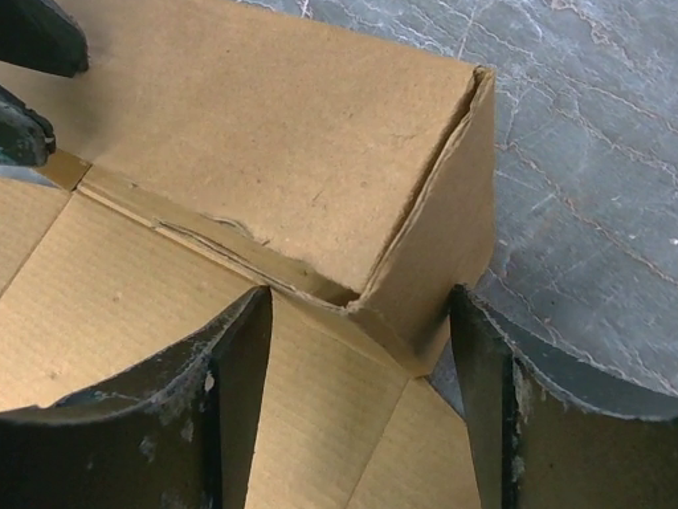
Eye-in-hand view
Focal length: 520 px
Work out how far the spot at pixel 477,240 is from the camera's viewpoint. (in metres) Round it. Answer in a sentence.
Along the camera's viewing axis, the spot at pixel 477,240 is 0.14 m out.

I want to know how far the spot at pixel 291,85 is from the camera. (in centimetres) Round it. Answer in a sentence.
The z-distance from the camera to the spot at pixel 291,85 is 11 cm.

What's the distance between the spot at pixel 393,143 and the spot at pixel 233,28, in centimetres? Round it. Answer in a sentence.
The segment joining the spot at pixel 393,143 and the spot at pixel 233,28 has a length of 5 cm.

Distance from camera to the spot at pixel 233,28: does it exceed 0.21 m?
no

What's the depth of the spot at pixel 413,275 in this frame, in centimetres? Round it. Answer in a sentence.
The range from the camera to the spot at pixel 413,275 is 11 cm.

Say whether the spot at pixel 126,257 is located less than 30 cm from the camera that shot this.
yes

